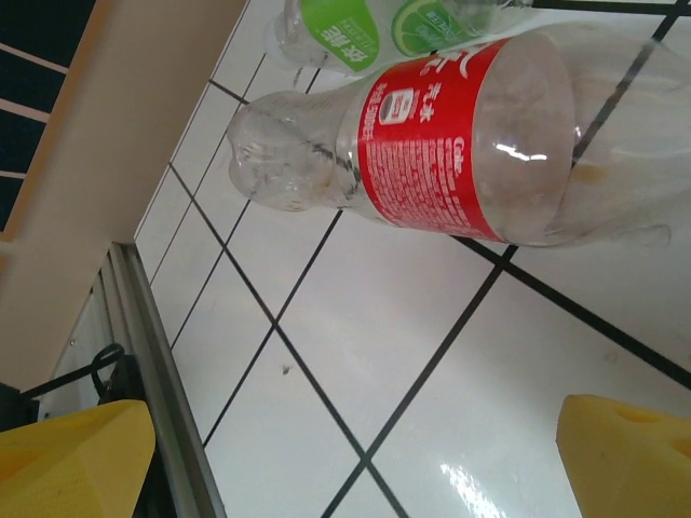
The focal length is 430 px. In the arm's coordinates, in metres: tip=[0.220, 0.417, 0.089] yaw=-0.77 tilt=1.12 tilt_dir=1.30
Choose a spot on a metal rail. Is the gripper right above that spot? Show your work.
Metal rail: at (162, 378)
Going straight down, the gripper lands at: (512, 434)
Error right in the image ≈ -0.283 m
Error up in the image ≈ 0.057 m
Image right, in the arm's axes = (cos(yaw), sin(yaw)) = (cos(-0.77), sin(-0.77)) = (0.718, -0.696)
Image up, in the arm's axes = (-sin(yaw), cos(yaw)) = (0.696, 0.718)
Move = error right * image right + error up * image up = -0.283 * (0.718, -0.696) + 0.057 * (0.696, 0.718) = (-0.164, 0.238) m
New position = tip + move = (0.220, 0.417) + (-0.164, 0.238) = (0.056, 0.655) m
Distance to move = sqrt((-0.164)^2 + 0.238^2) = 0.289 m
Lined up (within 0.02 m)? 0.289 >= 0.02, so no
